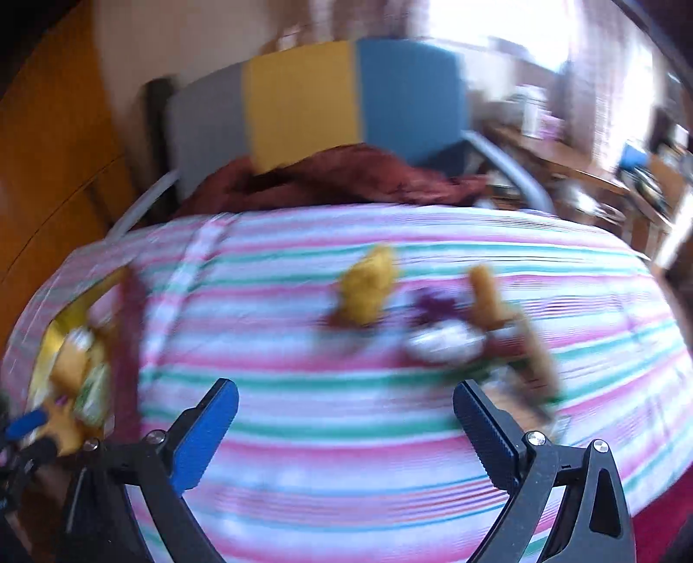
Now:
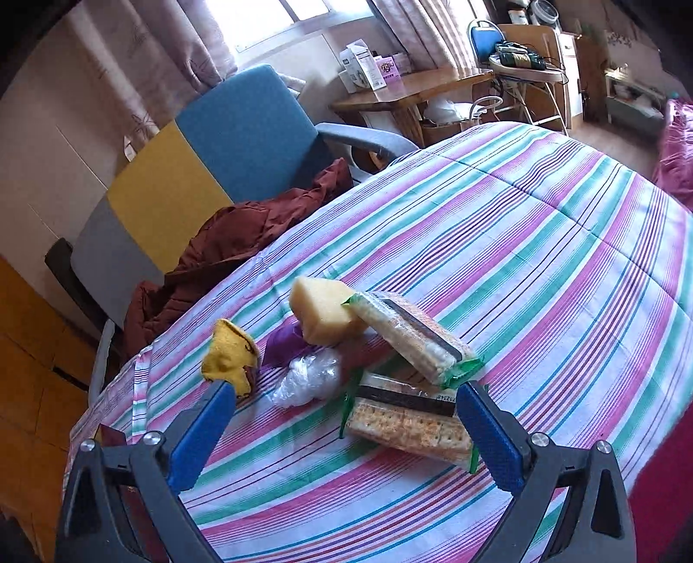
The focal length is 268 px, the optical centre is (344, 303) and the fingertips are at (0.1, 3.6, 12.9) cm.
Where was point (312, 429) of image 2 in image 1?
[428, 386]
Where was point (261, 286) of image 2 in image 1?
[404, 236]
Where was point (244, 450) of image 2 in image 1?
[342, 376]
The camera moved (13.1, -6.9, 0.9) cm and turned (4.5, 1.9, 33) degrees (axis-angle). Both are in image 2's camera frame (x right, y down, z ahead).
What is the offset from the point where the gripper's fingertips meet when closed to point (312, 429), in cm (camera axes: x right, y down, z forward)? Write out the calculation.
In image 1: (428, 386)
Lens distortion: too large to triangulate
Depth by eye ≈ 21.3 cm
Right of the camera ≈ -2.8 cm
Down from the camera ≈ 10.9 cm
From the fingertips = (right, down, depth) − fingertips = (-2.8, 10.9, 21.3) − (0.1, 3.6, 12.9) = (-2.9, 7.3, 8.4) cm
Between the fingers? no
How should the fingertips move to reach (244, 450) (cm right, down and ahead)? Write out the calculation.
In image 1: (342, 376)
Lens distortion: too large to triangulate
Depth by eye ≈ 22.3 cm
Right of the camera ≈ -9.9 cm
Down from the camera ≈ 14.6 cm
From the fingertips = (right, down, depth) − fingertips = (-9.9, 14.6, 22.3) − (0.1, 3.6, 12.9) = (-10.0, 11.0, 9.4) cm
Between the fingers? no
